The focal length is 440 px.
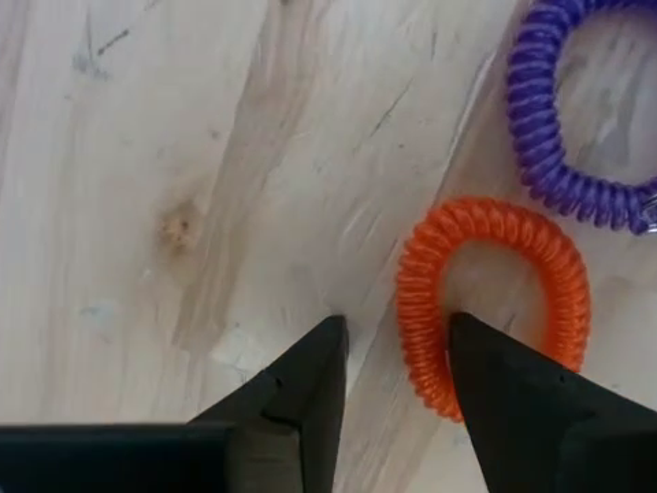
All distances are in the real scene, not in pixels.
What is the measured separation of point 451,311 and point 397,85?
52 millimetres

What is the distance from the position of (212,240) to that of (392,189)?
43 mm

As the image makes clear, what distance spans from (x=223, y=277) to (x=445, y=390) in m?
0.058

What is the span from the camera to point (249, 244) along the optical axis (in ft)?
0.339

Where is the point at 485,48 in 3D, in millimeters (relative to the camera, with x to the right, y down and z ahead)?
(32, -40, 87)

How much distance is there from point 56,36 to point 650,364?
154 mm

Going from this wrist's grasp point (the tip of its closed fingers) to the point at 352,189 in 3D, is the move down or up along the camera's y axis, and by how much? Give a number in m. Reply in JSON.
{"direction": "up", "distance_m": 0.033}

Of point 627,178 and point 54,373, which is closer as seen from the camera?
point 627,178

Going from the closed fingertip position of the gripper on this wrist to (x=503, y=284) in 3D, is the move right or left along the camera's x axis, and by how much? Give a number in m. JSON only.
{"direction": "right", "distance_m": 0.022}

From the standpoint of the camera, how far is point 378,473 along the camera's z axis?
0.392ft

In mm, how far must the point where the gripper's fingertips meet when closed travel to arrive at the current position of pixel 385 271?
16

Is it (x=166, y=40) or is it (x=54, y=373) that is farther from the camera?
(x=54, y=373)

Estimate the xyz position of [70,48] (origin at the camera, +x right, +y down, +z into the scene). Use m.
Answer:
(-0.053, -0.041, 0.094)

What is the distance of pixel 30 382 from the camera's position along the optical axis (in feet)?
0.391

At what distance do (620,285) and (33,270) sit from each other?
13.9 centimetres

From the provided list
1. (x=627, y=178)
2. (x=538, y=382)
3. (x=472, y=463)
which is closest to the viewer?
(x=538, y=382)

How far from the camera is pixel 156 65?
0.094 m

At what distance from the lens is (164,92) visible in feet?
0.312

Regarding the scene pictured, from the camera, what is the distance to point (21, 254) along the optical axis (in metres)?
0.109

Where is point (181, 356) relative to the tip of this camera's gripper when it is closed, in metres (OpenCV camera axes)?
(-0.054, 0.008, 0.005)

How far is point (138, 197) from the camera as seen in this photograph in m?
0.102

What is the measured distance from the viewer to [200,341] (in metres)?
0.112

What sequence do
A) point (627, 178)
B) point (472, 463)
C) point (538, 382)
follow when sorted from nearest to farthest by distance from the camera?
point (538, 382), point (627, 178), point (472, 463)

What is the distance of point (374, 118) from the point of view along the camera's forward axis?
9.3 centimetres

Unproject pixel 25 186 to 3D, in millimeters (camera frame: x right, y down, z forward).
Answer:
(-68, -13, 104)

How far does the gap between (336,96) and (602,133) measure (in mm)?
57
